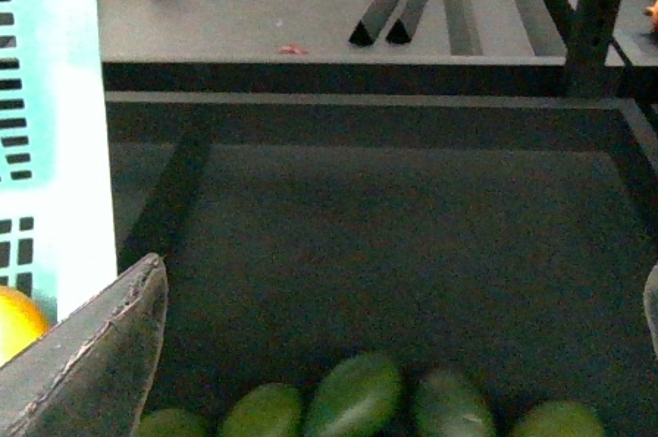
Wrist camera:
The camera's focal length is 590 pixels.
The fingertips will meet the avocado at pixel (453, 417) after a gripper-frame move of 6.2 cm right, 31.6 cm down and 19.6 cm forward.
